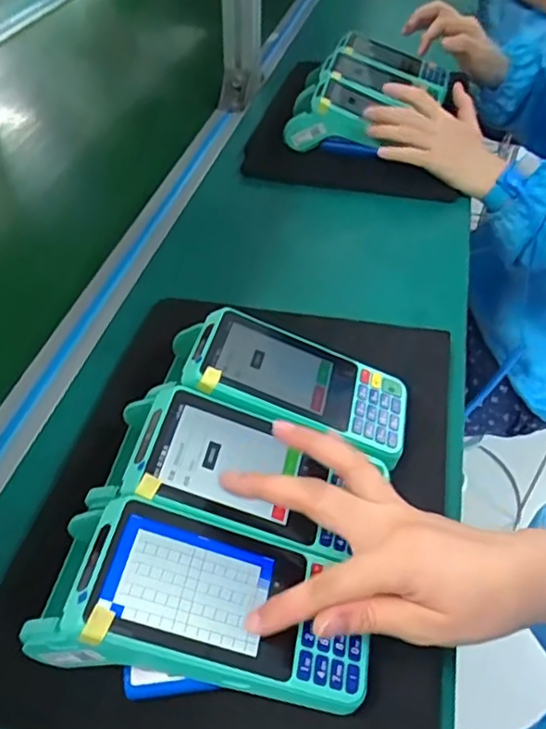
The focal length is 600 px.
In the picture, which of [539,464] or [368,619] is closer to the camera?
[368,619]

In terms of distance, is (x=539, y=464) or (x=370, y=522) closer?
(x=370, y=522)

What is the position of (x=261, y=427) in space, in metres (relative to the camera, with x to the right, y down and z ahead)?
(-0.007, 0.039, 0.355)

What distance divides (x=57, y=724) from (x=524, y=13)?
140.0cm

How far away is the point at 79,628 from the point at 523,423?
0.708 meters

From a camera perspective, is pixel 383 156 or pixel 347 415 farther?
pixel 383 156

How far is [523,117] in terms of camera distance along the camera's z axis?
2.608ft

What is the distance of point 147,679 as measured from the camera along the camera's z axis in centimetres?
27.6

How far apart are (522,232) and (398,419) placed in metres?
0.355

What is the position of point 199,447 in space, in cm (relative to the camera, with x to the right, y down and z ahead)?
(-4.2, 4.9, 33.6)

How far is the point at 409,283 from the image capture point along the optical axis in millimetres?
575

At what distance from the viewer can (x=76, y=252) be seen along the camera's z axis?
4.145 ft

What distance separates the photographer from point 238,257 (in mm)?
641

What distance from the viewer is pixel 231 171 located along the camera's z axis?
2.290ft

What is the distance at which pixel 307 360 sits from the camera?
1.359ft

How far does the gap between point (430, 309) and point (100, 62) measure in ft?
3.589

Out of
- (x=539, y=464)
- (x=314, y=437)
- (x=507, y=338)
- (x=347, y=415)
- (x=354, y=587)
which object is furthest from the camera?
(x=539, y=464)

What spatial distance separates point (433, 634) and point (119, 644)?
14.3cm

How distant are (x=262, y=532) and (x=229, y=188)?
46.6 cm

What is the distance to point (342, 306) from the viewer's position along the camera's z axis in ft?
1.928

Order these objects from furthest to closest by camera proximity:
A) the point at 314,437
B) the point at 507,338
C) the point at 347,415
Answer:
the point at 507,338 → the point at 347,415 → the point at 314,437

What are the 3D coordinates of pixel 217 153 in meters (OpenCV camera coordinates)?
(-0.065, -0.240, 0.728)

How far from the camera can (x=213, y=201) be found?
668 millimetres
